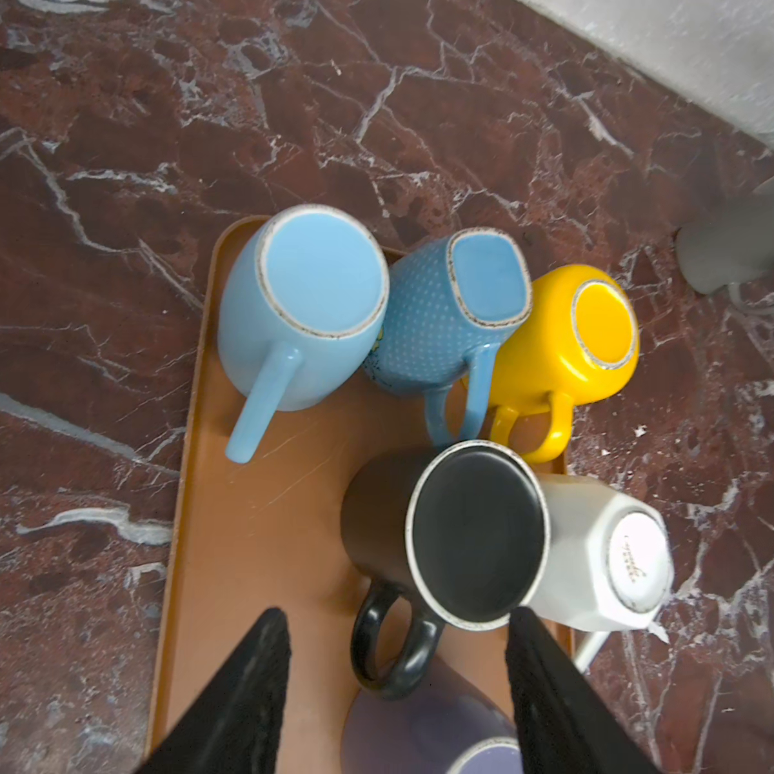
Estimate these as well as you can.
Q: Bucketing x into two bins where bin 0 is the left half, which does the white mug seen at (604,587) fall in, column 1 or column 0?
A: column 1
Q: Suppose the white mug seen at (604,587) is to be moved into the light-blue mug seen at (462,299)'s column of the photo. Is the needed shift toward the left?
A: yes
